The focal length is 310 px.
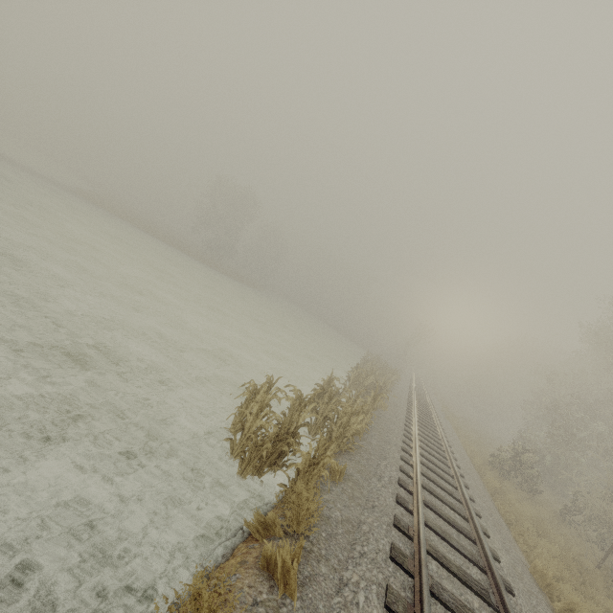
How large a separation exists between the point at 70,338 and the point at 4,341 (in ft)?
4.53

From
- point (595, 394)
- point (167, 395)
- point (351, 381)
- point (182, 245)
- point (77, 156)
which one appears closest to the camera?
point (167, 395)

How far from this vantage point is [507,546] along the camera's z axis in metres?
8.23

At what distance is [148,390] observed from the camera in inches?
282

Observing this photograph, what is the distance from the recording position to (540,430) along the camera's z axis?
25.9 metres

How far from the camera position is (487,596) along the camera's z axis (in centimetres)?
525

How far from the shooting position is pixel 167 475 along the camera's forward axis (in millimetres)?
5172

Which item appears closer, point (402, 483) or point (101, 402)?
point (101, 402)

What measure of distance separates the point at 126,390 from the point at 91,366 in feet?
3.18

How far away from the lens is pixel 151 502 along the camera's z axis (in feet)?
15.0

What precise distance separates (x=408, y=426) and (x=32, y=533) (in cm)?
1347

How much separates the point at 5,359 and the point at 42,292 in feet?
12.8

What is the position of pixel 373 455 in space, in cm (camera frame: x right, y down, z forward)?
(194, 434, 892)

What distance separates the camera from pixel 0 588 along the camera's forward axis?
288 cm

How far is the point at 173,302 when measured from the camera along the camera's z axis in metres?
15.5

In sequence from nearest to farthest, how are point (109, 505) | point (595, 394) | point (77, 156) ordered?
1. point (109, 505)
2. point (595, 394)
3. point (77, 156)

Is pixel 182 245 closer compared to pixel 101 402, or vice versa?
pixel 101 402

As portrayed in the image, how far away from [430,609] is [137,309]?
11663 millimetres

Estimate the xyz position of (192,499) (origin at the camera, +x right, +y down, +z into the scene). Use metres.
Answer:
(-1.86, 3.16, 5.02)

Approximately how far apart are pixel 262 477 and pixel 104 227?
24.9 meters

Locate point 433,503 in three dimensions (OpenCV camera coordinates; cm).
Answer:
(315, 488, 760)

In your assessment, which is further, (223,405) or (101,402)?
(223,405)

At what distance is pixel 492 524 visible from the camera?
9141 millimetres
